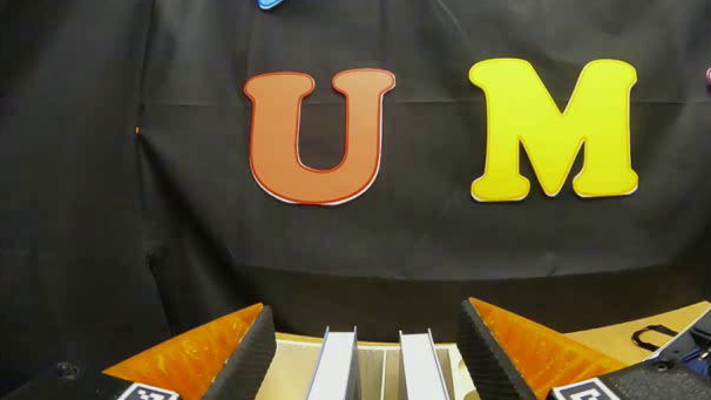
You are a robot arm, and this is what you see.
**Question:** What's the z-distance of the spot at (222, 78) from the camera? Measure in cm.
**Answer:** 72.5 centimeters

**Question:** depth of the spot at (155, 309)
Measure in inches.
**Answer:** 29.8 inches

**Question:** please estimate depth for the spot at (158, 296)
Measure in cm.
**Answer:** 76.6 centimeters

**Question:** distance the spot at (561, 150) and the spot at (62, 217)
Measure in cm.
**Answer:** 98.4 centimeters

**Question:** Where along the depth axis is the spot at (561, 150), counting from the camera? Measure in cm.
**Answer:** 60.8 centimeters

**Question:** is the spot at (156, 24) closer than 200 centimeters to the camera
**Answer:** yes

